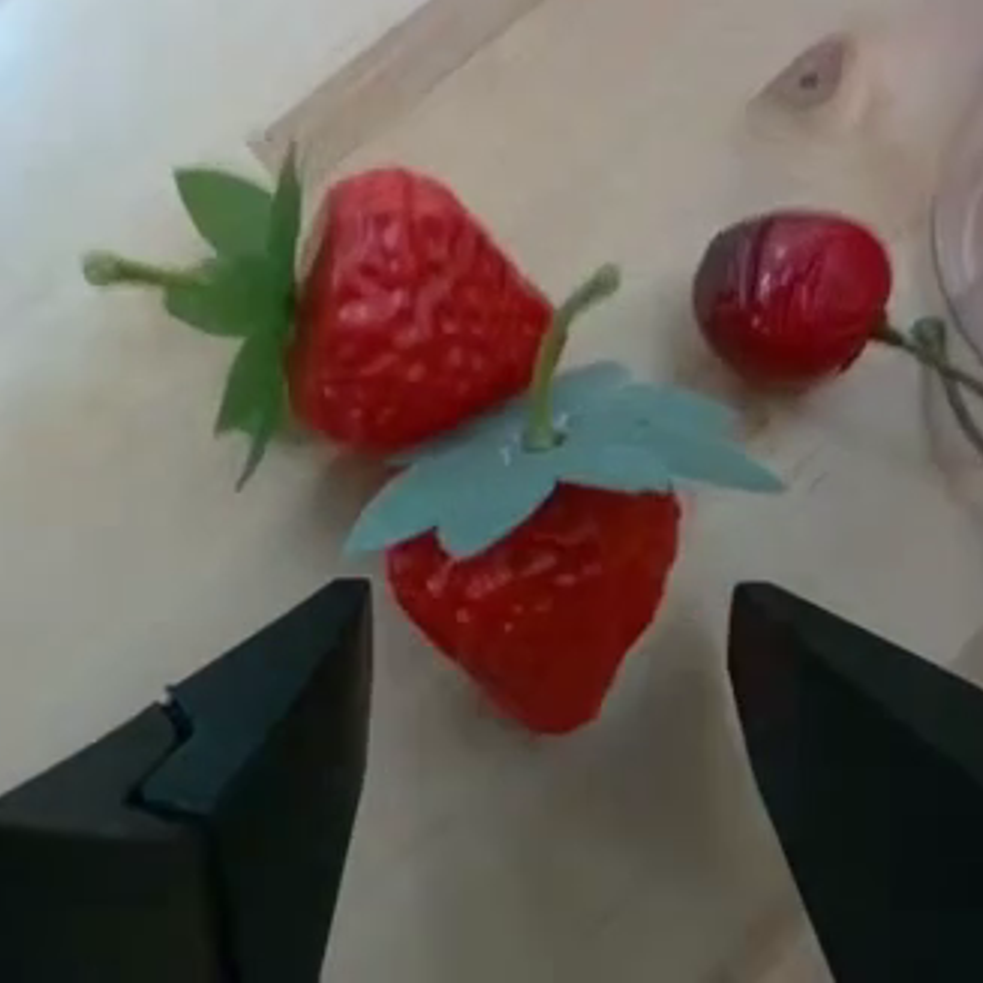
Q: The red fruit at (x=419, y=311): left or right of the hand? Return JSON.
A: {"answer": "left"}
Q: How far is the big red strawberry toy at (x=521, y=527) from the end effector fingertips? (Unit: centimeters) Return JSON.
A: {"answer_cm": 1.4}
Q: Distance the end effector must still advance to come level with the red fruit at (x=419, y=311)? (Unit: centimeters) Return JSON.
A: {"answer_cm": 0.7}
